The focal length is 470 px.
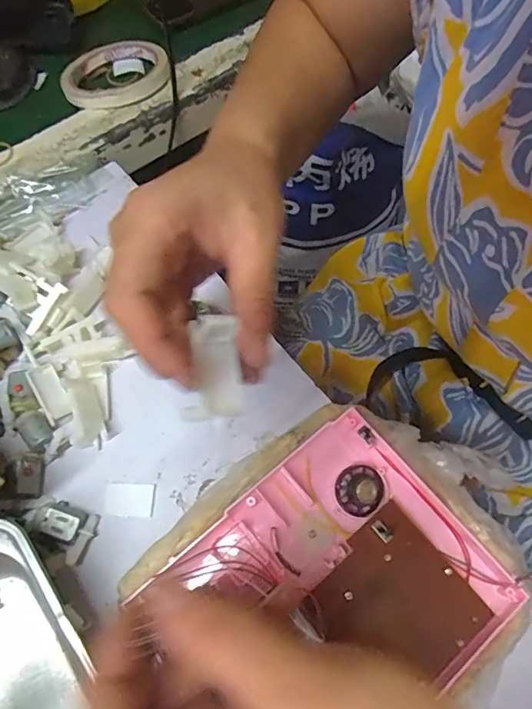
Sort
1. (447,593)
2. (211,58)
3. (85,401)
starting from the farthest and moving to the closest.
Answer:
(211,58), (85,401), (447,593)

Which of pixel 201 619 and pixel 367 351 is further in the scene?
pixel 367 351

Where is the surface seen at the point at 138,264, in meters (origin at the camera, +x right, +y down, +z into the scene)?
(-0.047, -0.033, 0.173)

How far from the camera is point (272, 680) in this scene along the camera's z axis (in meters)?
0.127

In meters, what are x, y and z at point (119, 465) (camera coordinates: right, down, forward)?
(-0.096, 0.073, 0.309)

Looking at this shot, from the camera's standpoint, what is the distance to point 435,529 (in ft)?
0.875

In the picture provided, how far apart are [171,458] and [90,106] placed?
1.066 ft

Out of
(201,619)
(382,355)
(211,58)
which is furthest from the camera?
(211,58)

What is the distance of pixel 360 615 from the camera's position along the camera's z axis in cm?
23.8

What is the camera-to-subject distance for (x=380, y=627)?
23.5cm

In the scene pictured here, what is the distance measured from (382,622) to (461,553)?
6.0cm

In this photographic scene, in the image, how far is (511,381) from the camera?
11.78 inches

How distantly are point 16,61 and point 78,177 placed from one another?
0.168m

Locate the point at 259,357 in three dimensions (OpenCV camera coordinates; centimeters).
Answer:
(-0.3, 0.1, 19.9)

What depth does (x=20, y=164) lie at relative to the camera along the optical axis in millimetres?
395

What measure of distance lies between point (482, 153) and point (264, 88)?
0.470 ft

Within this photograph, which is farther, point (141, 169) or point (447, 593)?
point (141, 169)

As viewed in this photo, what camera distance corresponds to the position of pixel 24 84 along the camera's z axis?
17.75 inches

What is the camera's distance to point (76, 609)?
0.890ft

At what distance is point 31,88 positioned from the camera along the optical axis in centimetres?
45.9

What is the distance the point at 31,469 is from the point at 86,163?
25.9 cm

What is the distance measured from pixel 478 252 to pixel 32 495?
0.961 ft

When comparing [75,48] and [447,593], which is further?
[75,48]
